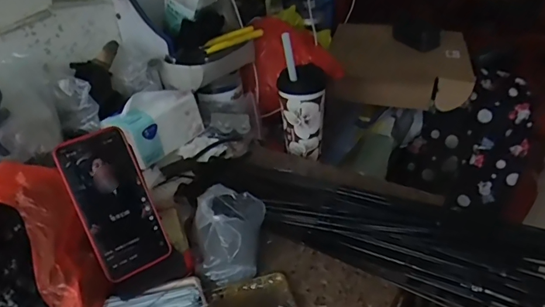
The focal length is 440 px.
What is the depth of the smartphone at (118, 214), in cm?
49.8
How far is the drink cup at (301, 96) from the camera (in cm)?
78.9
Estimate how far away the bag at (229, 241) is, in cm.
57.1
